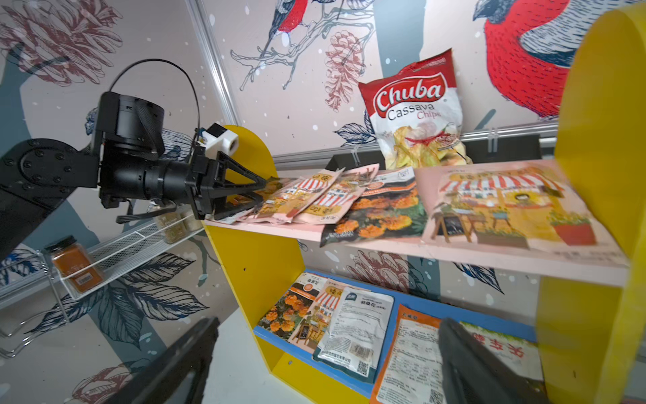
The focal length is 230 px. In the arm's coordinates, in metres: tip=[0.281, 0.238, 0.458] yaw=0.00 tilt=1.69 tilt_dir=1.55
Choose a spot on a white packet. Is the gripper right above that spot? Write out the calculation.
White packet: at (351, 344)
Spot straight below the gripper: (343, 403)
Offset right in the picture ≈ -0.008 m (measured in the arm's xy plane; from this camera angle, the point appears right of the landing spot)
Offset up in the picture ≈ 0.228 m
Picture right, in the arm's axes = (cos(yaw), sin(yaw)) = (cos(0.00), sin(0.00)) = (1.000, 0.000)
Picture up, in the arm's axes = (-sin(yaw), cos(yaw)) = (0.000, 1.000)
Move = offset right × picture right + offset up × picture up = -0.008 × (1.000, 0.000) + 0.228 × (0.000, 1.000) = (-0.008, 0.228) m
Target = tip + move = (0.281, 0.238) + (-0.008, 0.228) = (0.273, 0.466) m
Distance to move = √((-0.008)² + 0.228²) = 0.228 m
Lined up (within 0.02 m)? 0.228 ≥ 0.02, so no
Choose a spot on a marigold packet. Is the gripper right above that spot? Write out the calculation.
Marigold packet: at (326, 211)
Spot straight below the gripper: (343, 403)
Offset right in the picture ≈ -0.005 m
Offset up in the picture ≈ 0.199 m
Picture right, in the arm's axes = (cos(yaw), sin(yaw)) = (cos(0.00), sin(0.00)) = (1.000, 0.000)
Picture up, in the arm's axes = (-sin(yaw), cos(yaw)) = (0.000, 1.000)
Move = offset right × picture right + offset up × picture up = -0.005 × (1.000, 0.000) + 0.199 × (0.000, 1.000) = (-0.005, 0.199) m
Target = tip + move = (0.281, 0.238) + (-0.005, 0.199) = (0.276, 0.437) m
Distance to move = √((-0.005)² + 0.199²) = 0.199 m
Lined up (within 0.02 m)? 0.199 ≥ 0.02, so no
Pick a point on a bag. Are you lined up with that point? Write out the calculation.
Bag: at (411, 101)
Spot straight below the gripper: (343, 403)
Offset right in the picture ≈ 0.176 m
Offset up in the picture ≈ 0.386 m
Picture right, in the arm's axes = (cos(yaw), sin(yaw)) = (cos(0.00), sin(0.00)) = (1.000, 0.000)
Picture up, in the arm's axes = (-sin(yaw), cos(yaw)) = (0.000, 1.000)
Move = offset right × picture right + offset up × picture up = 0.176 × (1.000, 0.000) + 0.386 × (0.000, 1.000) = (0.176, 0.386) m
Target = tip + move = (0.281, 0.238) + (0.176, 0.386) = (0.457, 0.624) m
Distance to move = √(0.176² + 0.386²) = 0.424 m
Lined up (within 0.02 m)? 0.424 ≥ 0.02, so no
